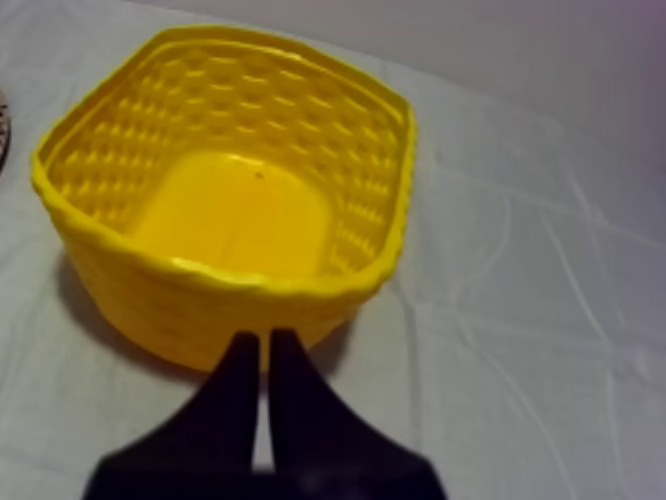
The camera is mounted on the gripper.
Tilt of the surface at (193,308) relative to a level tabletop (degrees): 82
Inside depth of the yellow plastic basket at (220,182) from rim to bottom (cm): 10.6
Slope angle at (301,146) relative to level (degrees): 78
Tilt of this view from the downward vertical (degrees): 46
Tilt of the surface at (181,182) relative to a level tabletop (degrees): 8
